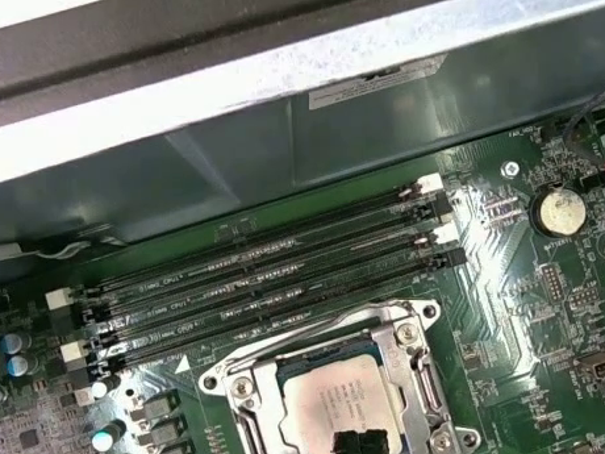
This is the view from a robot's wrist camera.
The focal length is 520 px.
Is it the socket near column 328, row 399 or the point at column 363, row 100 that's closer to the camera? The point at column 363, row 100 is closer.
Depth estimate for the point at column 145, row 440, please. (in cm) Its depth is about 21.0 cm.
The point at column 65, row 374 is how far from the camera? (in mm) The depth is 213 mm.
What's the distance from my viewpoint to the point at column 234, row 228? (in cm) About 21.7 cm from the camera.
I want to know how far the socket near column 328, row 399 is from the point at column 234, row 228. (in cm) Around 7.9 cm, point to point.
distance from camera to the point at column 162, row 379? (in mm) 213 mm.
